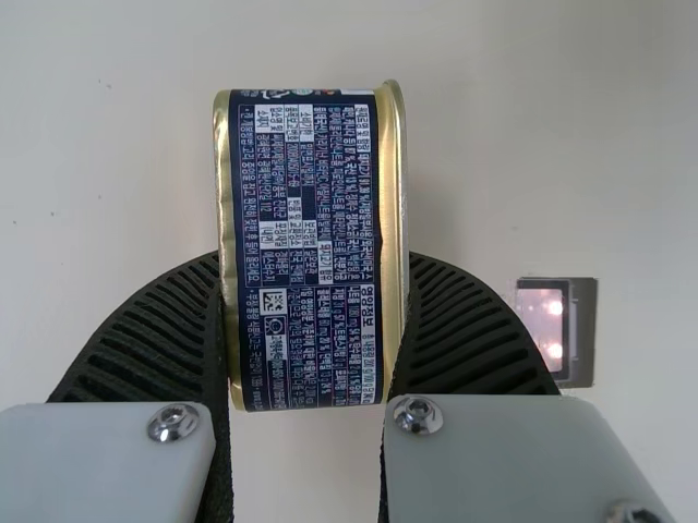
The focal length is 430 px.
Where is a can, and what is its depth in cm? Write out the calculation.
Position in the image: (311, 190)
Endpoints: (307, 89), (322, 406)
Size in the image = √((322 − 307)² + (406 − 89)²) = 317 px
True size ≈ 7.8 cm
Distance = focal length × true size / size in the image = 430 × 7.8 / 317 = 10.6 cm
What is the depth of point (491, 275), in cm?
23.0
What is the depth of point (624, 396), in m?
0.249
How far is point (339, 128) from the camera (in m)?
0.102
